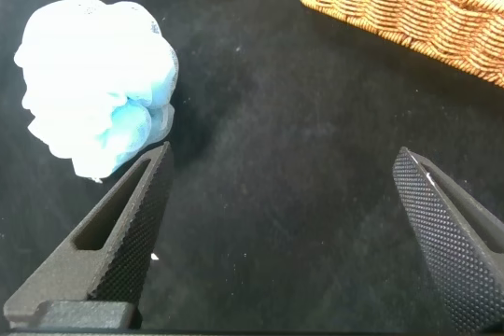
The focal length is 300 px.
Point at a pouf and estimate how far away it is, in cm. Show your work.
Location: (95, 84)
Edges: (25, 91), (174, 91)
Size in the image = 174 − 25 = 149 px
Real size ≈ 11.3 cm
Depth = focal length × real size ÷ size in the image = 300 × 11.3 ÷ 149 = 22.8 cm
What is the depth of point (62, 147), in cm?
24.5
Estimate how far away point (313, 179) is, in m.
0.24
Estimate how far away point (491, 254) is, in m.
0.07
